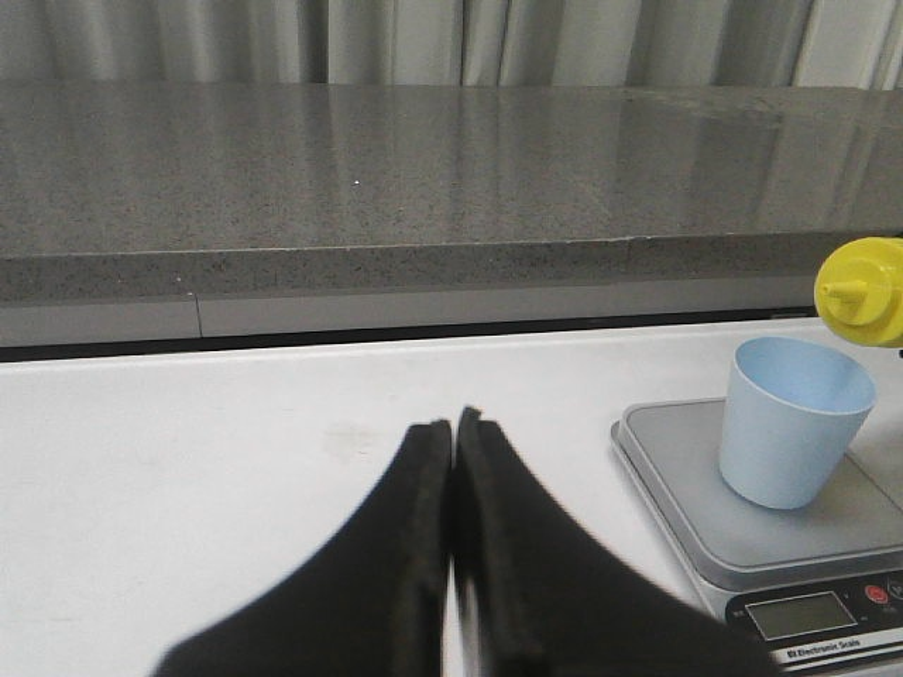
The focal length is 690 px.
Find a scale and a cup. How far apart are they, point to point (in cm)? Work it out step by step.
Scale: at (807, 578), depth ≈ 38.6 cm
Cup: at (804, 416), depth ≈ 37.3 cm
Difference in the image plane ≈ 9.2 cm
Depth difference = 38.6 − 37.3 = 1.3 cm
Total distance = √(difference in the image plane² + depth difference²) = √(9.2² + 1.3²) = 9.3 cm
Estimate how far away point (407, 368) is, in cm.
58.9
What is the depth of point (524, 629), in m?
0.062
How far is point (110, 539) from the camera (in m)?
0.422
